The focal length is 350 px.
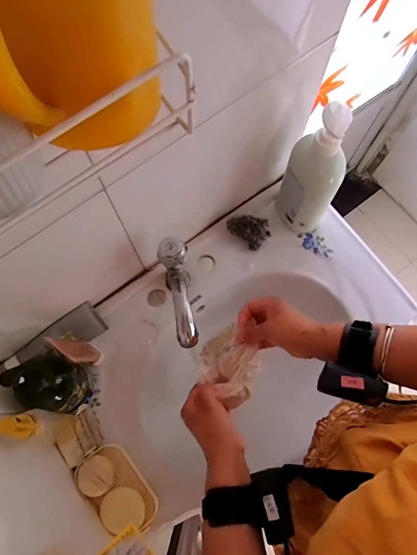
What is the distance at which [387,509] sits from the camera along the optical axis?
0.220 metres

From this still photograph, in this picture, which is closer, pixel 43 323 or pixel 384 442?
pixel 384 442

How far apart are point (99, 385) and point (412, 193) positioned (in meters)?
1.381

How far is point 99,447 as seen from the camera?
0.499m

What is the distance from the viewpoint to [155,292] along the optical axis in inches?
23.46

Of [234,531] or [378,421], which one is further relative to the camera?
[378,421]

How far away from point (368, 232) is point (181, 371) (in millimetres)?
1189

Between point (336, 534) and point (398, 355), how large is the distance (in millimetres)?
207

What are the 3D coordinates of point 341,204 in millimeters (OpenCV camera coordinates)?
(588, -308, 1602)

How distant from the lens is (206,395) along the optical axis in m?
0.426

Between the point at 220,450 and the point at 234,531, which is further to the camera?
the point at 220,450

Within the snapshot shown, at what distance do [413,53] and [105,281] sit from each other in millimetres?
1035

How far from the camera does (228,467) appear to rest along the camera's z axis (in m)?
0.371

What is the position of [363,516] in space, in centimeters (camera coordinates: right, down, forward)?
(11.2, 17.2, 23.0)

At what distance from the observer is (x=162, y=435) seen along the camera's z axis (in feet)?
1.718

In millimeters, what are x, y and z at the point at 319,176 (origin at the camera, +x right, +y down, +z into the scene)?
(158, -139, 523)

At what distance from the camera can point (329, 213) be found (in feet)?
2.123

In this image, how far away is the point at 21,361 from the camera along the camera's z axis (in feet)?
1.666

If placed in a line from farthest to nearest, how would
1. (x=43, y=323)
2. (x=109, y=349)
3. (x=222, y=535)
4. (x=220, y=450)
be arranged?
1. (x=109, y=349)
2. (x=43, y=323)
3. (x=220, y=450)
4. (x=222, y=535)

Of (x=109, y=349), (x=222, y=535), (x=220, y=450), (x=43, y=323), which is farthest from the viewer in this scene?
(x=109, y=349)

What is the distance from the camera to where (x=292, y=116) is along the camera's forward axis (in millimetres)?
529

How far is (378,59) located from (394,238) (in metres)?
0.695

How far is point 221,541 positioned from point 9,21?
417 millimetres
